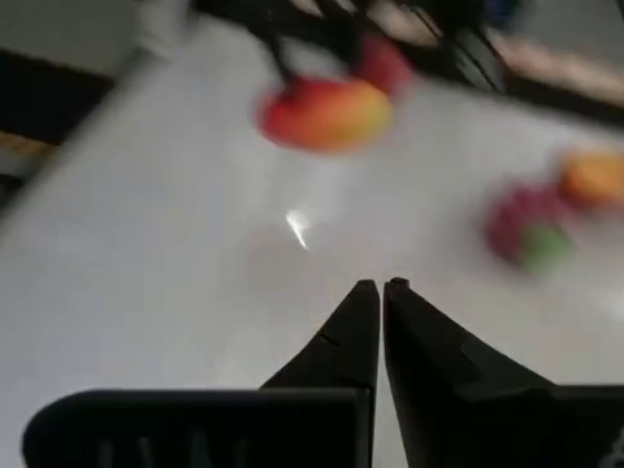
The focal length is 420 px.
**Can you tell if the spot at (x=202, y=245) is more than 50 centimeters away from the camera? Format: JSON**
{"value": false}

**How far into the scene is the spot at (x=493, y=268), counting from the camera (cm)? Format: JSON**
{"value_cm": 40.7}

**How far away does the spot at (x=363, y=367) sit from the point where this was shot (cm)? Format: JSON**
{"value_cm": 6.4}

